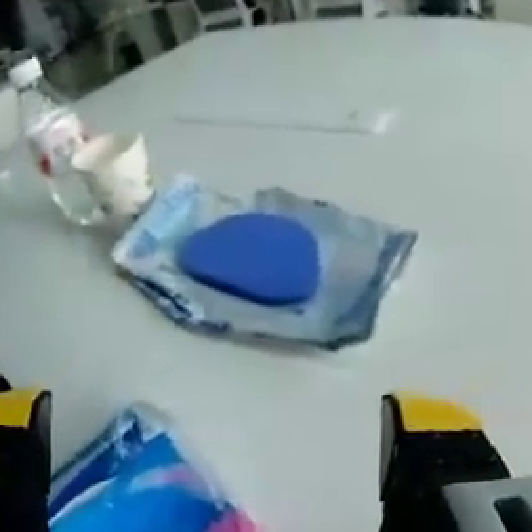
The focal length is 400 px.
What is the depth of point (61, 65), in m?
4.765
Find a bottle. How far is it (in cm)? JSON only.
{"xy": [52, 126], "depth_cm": 34.9}
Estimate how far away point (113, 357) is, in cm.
25.4
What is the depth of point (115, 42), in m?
4.742
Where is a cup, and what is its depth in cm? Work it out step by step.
Pixel: (122, 182)
Edge pixels: (91, 191), (146, 156)
Apparent size = √((146 - 91)² + (191 - 156)²) = 65 px
Physical size ≈ 5.4 cm
Distance = focal length · physical size / apparent size = 400 · 5.4 / 65 = 33.2 cm
